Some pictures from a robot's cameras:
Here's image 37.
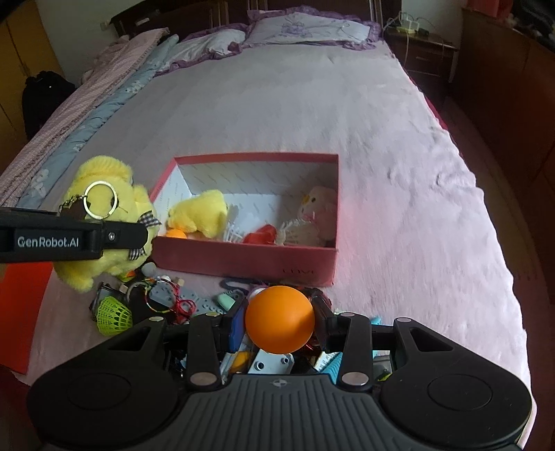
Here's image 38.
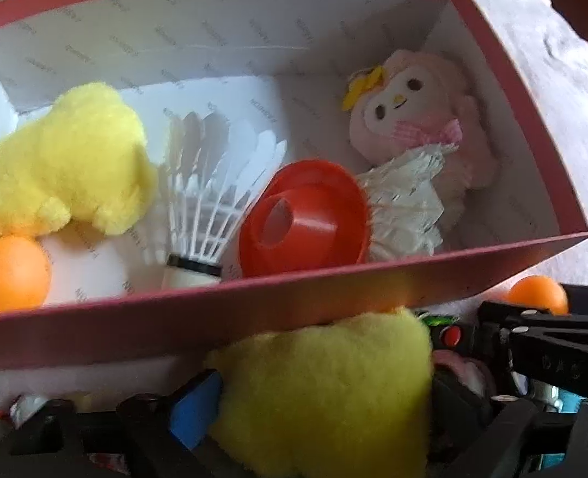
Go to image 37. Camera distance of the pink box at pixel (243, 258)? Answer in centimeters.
31.4
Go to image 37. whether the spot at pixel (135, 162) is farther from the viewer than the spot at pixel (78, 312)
Yep
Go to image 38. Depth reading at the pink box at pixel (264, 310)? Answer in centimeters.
13.1
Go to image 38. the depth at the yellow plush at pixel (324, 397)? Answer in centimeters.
12.9
